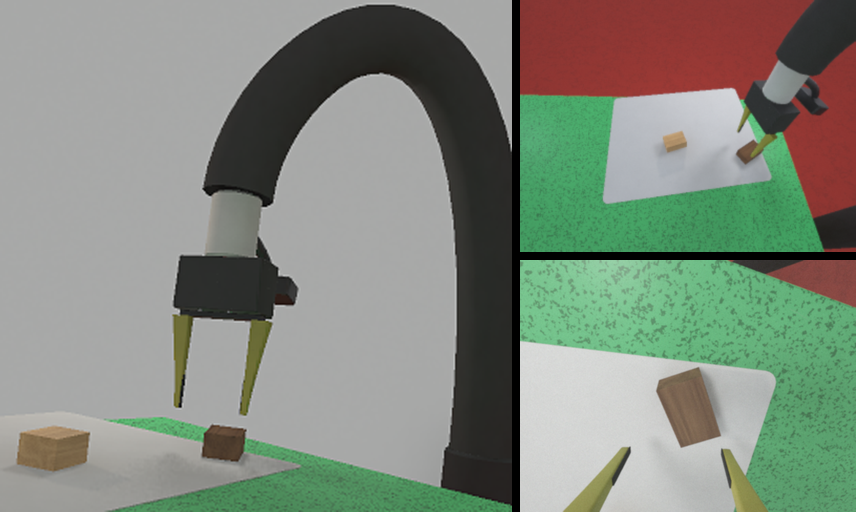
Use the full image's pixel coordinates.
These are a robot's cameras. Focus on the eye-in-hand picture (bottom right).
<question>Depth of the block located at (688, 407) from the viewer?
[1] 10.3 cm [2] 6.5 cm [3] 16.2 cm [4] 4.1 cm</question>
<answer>[3] 16.2 cm</answer>
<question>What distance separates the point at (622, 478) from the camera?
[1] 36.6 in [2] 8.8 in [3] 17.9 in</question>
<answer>[2] 8.8 in</answer>
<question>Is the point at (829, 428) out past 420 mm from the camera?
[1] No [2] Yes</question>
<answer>[1] No</answer>
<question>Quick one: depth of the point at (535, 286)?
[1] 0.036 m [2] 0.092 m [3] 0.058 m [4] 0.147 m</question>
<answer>[4] 0.147 m</answer>
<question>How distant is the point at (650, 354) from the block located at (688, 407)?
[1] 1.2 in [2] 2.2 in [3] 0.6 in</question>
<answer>[2] 2.2 in</answer>
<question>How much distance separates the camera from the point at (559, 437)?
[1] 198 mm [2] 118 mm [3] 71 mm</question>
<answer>[1] 198 mm</answer>
